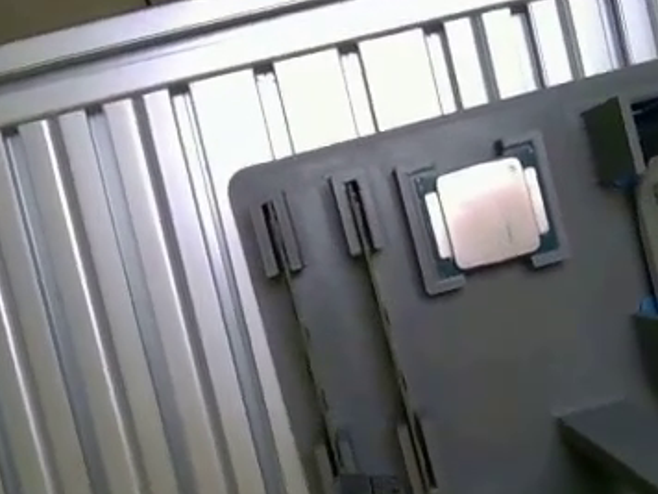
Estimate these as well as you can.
1. From this view, does the square silver processor chip appear narrower than 0.07 meters?
yes
2. Determine whether the square silver processor chip must move left or right to become horizontally centred in the image.
left
3. Must the grey moulded parts tray at pixel (431, 372) go left or right to be in the horizontal centre of the picture?
left
4. Which way, up or down in the image, would the square silver processor chip have to slide to end up at the grey moulded parts tray at pixel (431, 372)?
down
